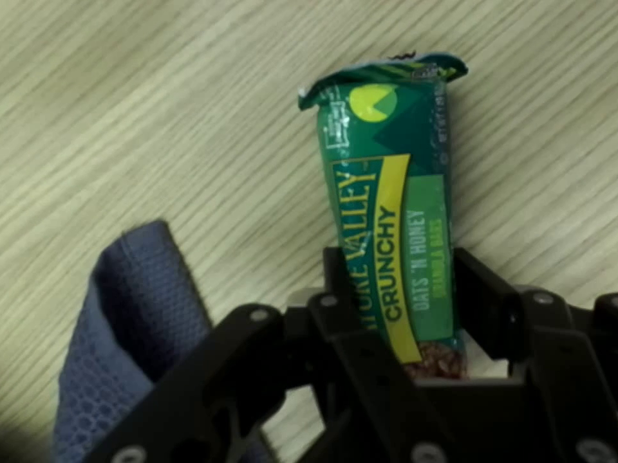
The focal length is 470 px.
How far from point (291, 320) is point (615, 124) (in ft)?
0.430

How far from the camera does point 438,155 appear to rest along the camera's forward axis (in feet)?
0.464

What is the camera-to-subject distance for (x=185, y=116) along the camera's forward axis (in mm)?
172

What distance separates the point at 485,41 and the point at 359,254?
8.8 centimetres

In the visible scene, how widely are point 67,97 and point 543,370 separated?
0.575 ft

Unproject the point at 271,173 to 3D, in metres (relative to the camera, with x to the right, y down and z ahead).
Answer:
(-0.014, -0.021, 0.173)

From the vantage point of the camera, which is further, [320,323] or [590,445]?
[320,323]

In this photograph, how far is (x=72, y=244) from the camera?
0.591ft

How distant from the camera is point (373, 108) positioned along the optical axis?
14.0cm

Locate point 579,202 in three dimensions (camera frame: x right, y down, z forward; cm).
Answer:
(9.5, -1.0, 16.6)

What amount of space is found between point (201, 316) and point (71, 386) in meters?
0.048

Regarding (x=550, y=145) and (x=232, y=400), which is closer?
(x=232, y=400)

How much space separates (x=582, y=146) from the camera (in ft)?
0.539

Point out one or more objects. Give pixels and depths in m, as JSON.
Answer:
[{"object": "dark blue-grey cloth", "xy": [147, 276], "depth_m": 0.173}, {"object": "green granola bar", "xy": [382, 155], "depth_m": 0.139}]

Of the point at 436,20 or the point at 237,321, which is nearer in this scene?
the point at 237,321

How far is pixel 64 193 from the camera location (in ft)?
0.585

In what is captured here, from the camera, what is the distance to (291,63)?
16.8 centimetres

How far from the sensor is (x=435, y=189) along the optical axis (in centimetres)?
14.2
